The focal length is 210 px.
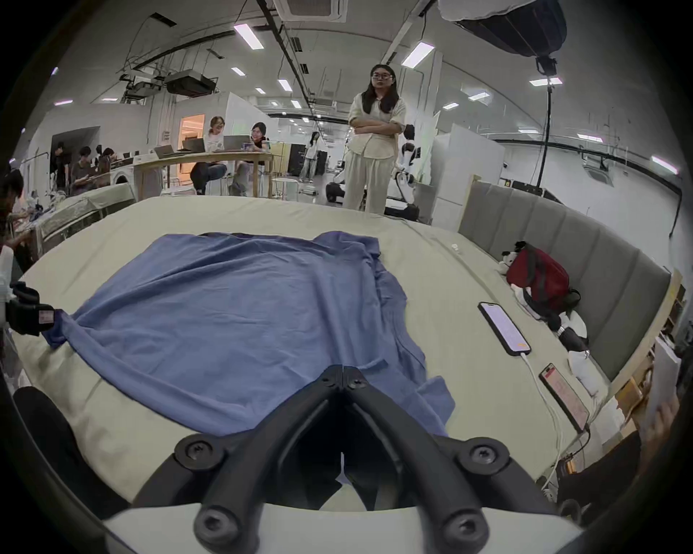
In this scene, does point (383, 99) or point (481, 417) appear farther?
point (383, 99)

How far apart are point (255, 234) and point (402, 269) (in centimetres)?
39.2

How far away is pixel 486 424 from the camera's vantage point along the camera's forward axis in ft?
0.571

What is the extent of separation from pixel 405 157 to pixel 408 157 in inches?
1.58

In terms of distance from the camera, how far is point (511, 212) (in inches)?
27.03

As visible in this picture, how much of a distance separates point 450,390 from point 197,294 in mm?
407

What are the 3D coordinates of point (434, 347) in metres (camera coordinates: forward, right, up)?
(0.289, 0.135, -0.108)

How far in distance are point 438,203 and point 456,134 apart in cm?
111.9

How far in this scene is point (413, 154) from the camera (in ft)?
7.986

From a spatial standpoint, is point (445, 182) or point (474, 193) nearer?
point (474, 193)

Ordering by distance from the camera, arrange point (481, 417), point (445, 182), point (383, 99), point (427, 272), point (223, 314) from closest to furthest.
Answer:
point (481, 417), point (223, 314), point (427, 272), point (383, 99), point (445, 182)

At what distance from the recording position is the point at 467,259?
2.224ft

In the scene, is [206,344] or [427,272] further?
[427,272]

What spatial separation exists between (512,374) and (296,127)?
28.662 ft

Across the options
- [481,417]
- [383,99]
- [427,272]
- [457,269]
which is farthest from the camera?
[383,99]

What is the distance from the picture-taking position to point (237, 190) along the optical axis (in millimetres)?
2135

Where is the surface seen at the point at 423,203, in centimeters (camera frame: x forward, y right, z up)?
(325.5, 132.9, 126.8)

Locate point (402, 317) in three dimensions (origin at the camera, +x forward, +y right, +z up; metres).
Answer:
(0.336, 0.096, -0.069)

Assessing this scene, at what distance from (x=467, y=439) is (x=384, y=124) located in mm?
1609

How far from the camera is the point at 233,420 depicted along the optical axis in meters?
0.139

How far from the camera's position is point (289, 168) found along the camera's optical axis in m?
6.625

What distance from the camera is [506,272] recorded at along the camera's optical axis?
62.1cm

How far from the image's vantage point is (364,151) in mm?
1297
